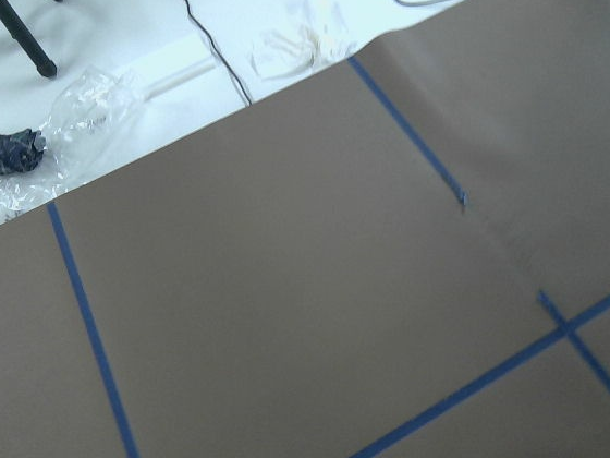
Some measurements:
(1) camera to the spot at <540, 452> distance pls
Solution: ~426 millimeters.
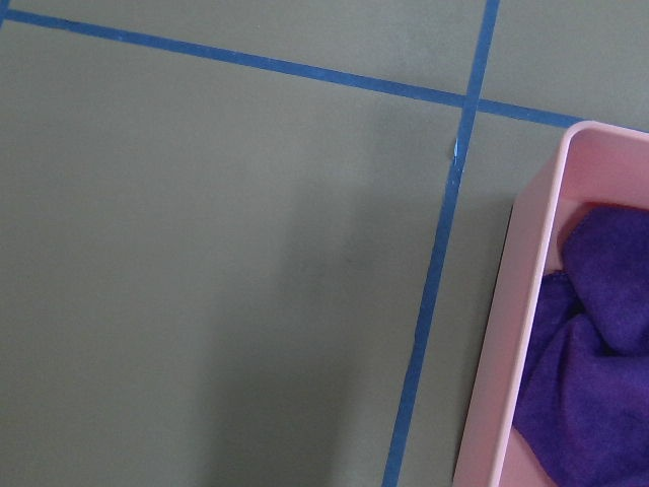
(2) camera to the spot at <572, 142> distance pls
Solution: ~256 millimeters.
